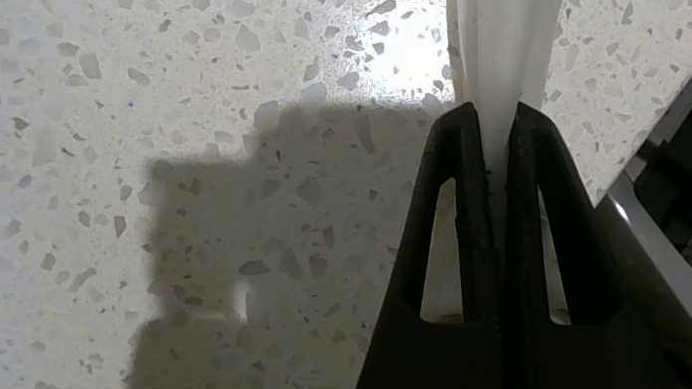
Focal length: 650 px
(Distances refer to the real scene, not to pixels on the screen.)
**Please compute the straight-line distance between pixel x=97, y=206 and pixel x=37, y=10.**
0.040 m.

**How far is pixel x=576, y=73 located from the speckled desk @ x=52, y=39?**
0.105 m.

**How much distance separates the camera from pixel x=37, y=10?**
0.133 m.

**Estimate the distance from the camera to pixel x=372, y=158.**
0.133 m.

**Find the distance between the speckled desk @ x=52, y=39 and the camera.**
0.133 m.

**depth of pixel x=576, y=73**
0.130 m.

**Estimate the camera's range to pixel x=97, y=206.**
0.136 m.

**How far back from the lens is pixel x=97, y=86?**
0.134 m.

